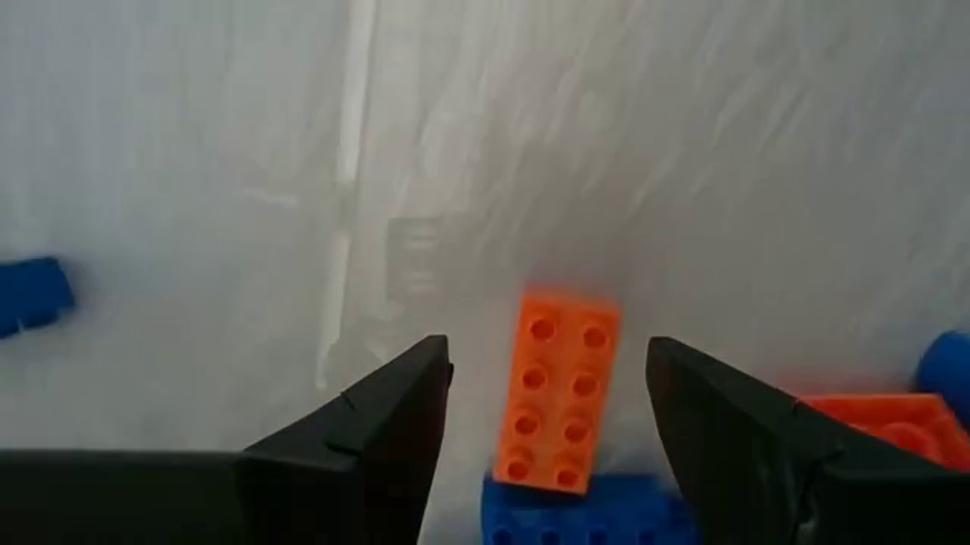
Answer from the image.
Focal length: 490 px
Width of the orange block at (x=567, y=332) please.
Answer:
A gripper closing on the orange block at (x=567, y=332) needs an opening of about 3.0 cm.
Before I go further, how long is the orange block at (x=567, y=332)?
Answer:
The real-world length of the orange block at (x=567, y=332) comes to approximately 6.5 cm.
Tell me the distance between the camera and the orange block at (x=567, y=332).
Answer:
In camera coordinates, the orange block at (x=567, y=332) has a depth of 15.6 cm.
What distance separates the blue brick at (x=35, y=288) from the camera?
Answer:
In camera coordinates, the blue brick at (x=35, y=288) has a depth of 16.8 cm.
